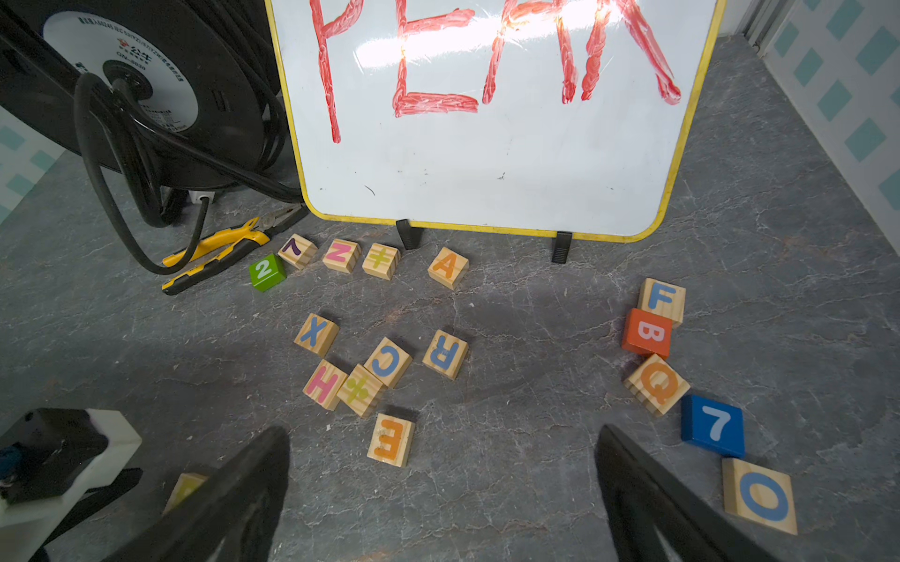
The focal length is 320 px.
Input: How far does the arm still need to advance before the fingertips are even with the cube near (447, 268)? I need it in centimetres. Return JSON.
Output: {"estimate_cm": 21.7}
